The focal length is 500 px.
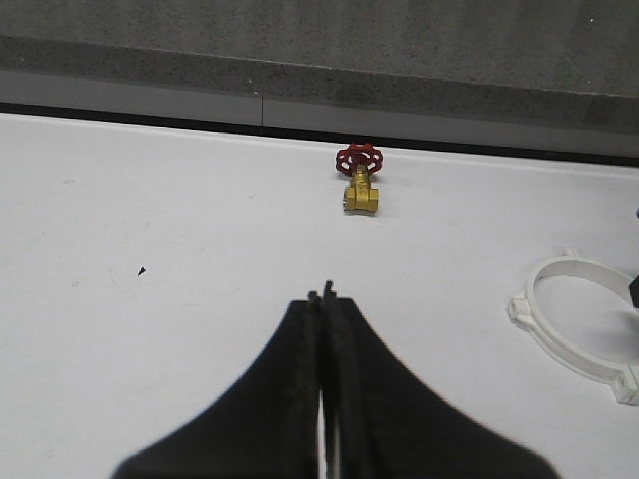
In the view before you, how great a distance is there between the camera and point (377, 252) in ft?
1.589

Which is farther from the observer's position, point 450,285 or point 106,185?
point 106,185

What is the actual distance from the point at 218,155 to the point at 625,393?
447 millimetres

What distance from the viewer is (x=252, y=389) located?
82 mm

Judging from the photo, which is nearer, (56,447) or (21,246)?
(56,447)

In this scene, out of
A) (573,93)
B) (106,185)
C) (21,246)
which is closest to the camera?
(21,246)

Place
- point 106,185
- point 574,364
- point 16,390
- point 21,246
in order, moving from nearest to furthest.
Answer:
point 16,390
point 574,364
point 21,246
point 106,185

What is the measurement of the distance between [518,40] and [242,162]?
0.374 m

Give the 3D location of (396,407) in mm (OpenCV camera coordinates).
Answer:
(11, 25, 75)

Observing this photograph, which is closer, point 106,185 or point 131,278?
point 131,278

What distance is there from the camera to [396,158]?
23.69 inches

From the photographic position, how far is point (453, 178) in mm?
582

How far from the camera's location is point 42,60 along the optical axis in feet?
1.774

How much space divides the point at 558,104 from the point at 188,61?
0.418 meters

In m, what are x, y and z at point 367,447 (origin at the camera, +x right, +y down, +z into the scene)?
(0.006, 0.027, 0.067)

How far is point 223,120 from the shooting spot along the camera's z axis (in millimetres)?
598

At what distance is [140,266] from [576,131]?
51.1 centimetres

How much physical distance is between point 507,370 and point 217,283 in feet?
0.811

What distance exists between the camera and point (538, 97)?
56.1cm

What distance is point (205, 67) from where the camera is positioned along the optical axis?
54.1 centimetres

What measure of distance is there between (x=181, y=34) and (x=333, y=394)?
559mm

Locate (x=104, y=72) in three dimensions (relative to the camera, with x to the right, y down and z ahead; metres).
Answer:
(-0.238, -0.185, 0.550)

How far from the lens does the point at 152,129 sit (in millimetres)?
592
